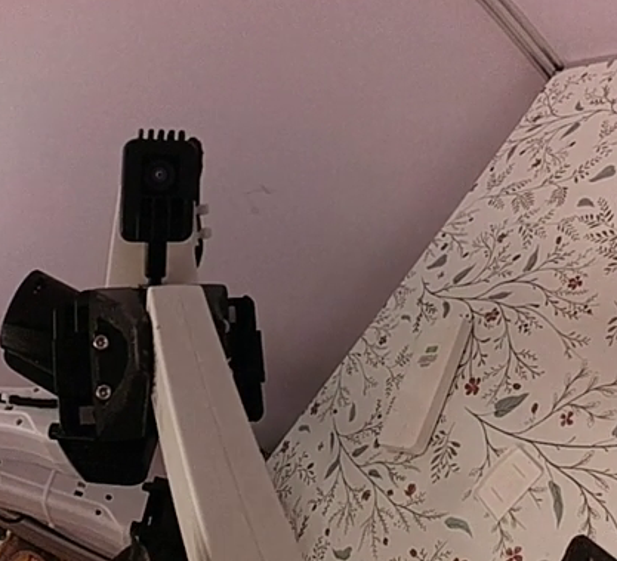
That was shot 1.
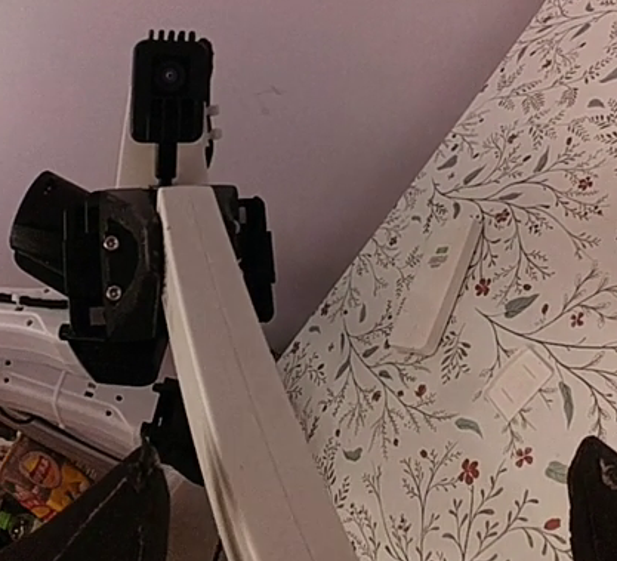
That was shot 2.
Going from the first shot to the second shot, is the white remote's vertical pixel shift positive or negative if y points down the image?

negative

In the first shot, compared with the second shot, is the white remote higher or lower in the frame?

lower

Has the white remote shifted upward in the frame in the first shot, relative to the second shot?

no

